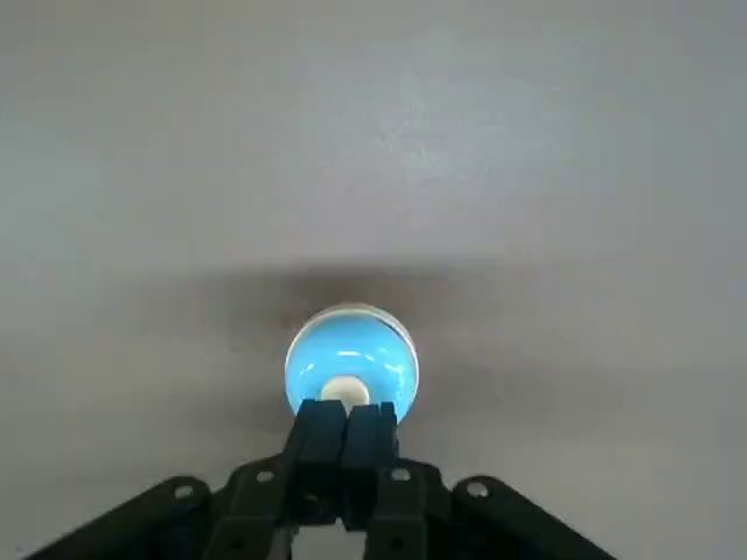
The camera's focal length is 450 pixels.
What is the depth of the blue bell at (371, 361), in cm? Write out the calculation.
True size ≈ 6.1 cm
Opposite edges: (286, 354), (418, 366)
Size in pixels = √((418 - 286)² + (366 - 354)²) = 133 px
Distance from the camera = focal length × true size / size in pixels = 450 × 6.1 / 133 = 20.6 cm
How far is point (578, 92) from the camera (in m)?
0.20
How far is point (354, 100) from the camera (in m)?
0.20
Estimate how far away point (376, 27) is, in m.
0.20
